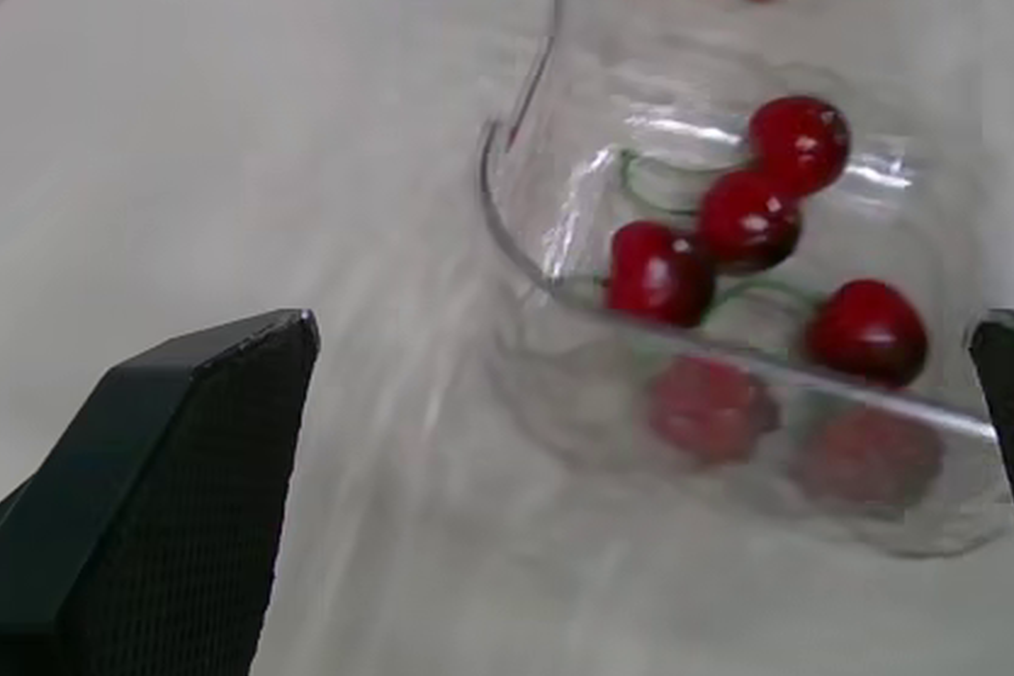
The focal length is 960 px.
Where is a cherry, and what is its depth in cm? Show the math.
Position in the image: (864, 331)
Endpoints: (819, 313), (927, 349)
Size in the image = sqrt((927 - 819)**2 + (349 - 313)**2) = 114 px
Actual size ~ 2.8 cm
Depth = focal length * actual size / size in the image = 960 * 2.8 / 114 = 23.6 cm
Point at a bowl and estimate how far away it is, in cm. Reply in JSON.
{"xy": [978, 215], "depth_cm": 30.8}
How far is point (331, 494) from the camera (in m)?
0.23
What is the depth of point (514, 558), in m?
0.22
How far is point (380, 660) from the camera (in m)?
0.20
